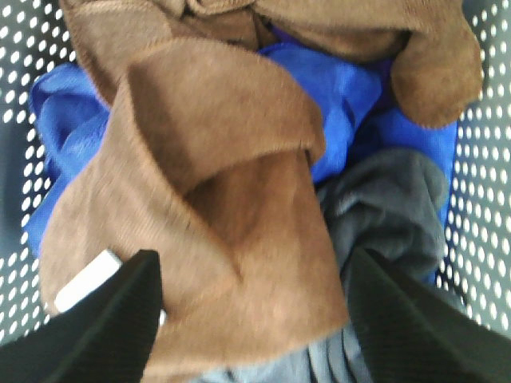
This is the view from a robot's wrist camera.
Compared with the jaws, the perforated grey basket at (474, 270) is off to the right.
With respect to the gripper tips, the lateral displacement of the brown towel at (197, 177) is 2.2 centimetres left.
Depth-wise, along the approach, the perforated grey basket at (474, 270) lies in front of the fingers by 7.0 centimetres.
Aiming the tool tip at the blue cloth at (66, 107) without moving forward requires 10.3 centimetres left and 2.9 centimetres up.
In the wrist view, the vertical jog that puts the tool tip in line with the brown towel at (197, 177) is 1.5 centimetres up.
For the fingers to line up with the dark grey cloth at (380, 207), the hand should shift 7.0 centimetres right.
